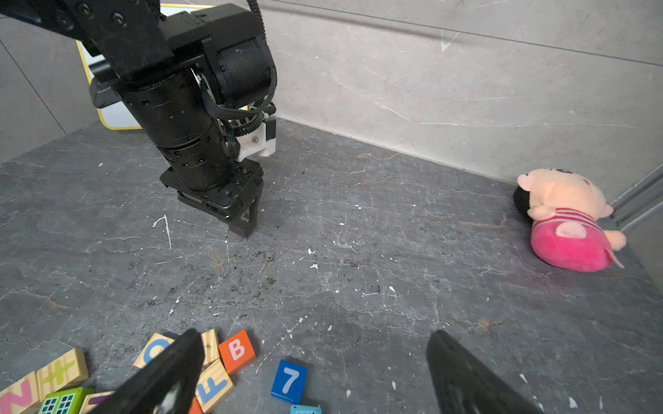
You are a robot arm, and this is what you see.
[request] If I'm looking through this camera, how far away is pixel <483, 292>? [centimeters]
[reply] 33.0 centimeters.
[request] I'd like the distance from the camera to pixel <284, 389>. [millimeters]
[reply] 227 millimeters.
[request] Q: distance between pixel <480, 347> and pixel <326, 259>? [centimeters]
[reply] 21.4 centimeters.
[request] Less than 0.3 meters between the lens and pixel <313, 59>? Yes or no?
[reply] No.
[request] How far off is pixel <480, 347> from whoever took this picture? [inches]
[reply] 11.1 inches.
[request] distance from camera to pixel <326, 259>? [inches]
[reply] 13.5 inches.
